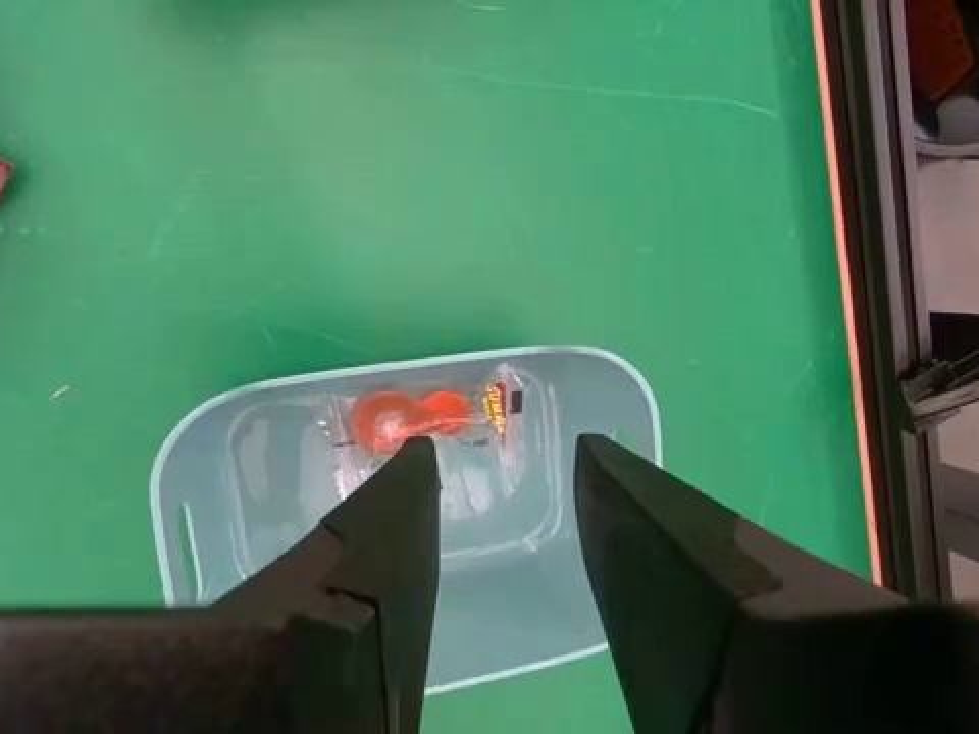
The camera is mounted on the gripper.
Starting from the middle of the photo, should the arm slide left or right to touch the pale teal plastic tray at (207,490)? Answer: left
Which way should I slide the picture under the crop box to centre the pale teal plastic tray at (207,490), left or right? Answer: right
